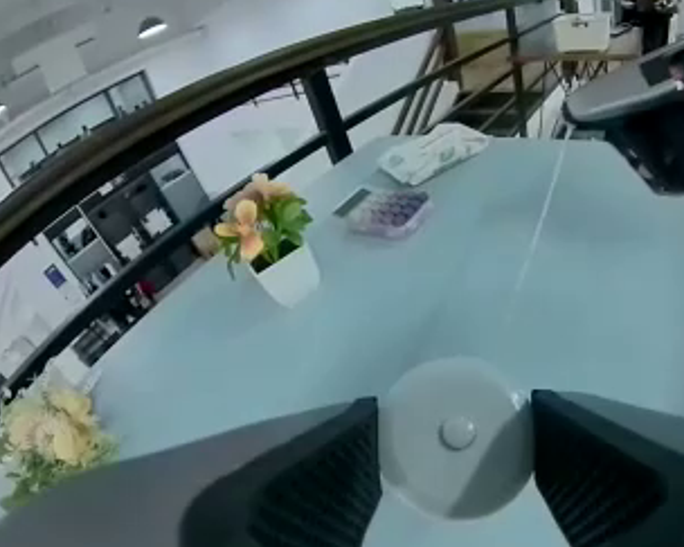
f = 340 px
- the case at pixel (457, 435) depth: 0.090 m
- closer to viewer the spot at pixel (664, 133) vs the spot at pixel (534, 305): The spot at pixel (664, 133)
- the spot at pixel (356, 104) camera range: 2.616 m
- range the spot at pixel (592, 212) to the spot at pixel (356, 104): 2.632 m
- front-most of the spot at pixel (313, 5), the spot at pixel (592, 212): The spot at pixel (592, 212)
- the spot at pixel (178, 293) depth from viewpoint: 0.564 m
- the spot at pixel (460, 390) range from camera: 0.095 m
